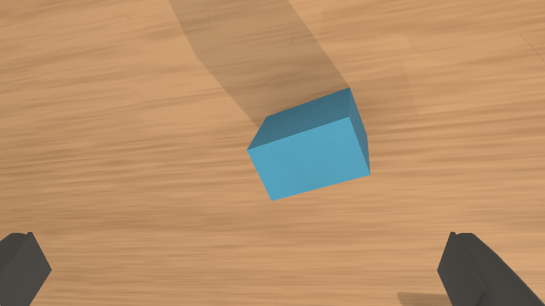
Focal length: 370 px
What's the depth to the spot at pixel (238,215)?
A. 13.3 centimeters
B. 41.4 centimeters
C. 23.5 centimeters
C.
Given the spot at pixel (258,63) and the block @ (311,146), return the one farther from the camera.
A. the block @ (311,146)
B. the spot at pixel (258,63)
B.
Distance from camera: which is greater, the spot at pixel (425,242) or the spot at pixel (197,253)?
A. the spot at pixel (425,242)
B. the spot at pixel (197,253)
B.
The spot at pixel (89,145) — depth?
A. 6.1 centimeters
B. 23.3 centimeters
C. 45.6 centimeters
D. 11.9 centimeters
B.
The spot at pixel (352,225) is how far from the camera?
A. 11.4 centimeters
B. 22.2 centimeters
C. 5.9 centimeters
B.
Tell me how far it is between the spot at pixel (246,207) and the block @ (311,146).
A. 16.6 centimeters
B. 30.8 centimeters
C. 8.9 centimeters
C.
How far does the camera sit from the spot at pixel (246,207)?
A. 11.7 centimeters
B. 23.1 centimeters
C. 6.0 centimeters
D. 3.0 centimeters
B.
